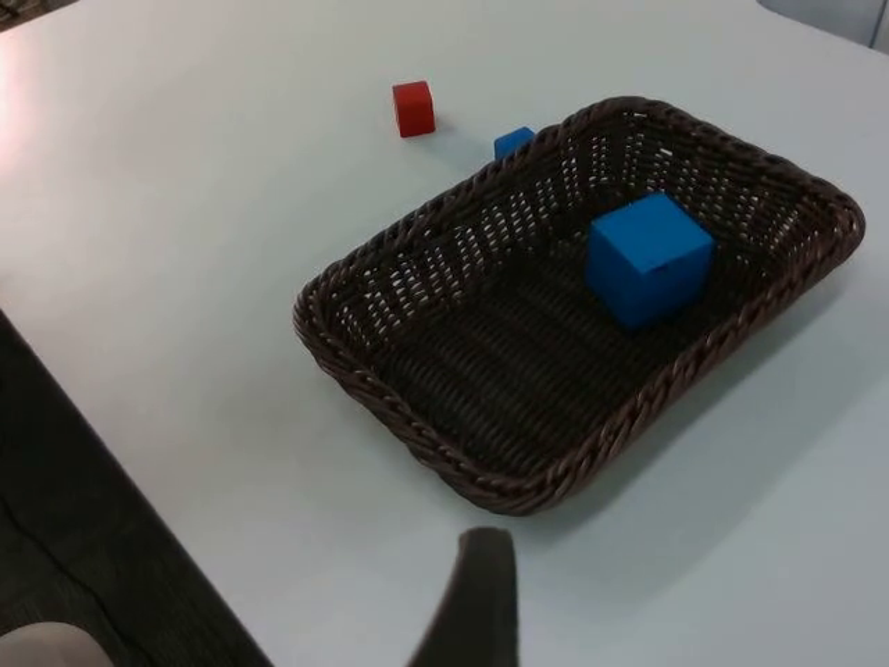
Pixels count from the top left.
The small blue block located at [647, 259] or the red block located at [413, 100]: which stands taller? The small blue block is taller.
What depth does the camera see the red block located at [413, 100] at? Close to 66.4 cm.
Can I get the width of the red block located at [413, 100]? Looks like 2.8 cm.
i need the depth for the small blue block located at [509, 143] About 61.8 cm from the camera.
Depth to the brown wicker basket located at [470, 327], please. About 52.6 cm.
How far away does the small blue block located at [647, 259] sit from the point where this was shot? 47.2 cm from the camera.
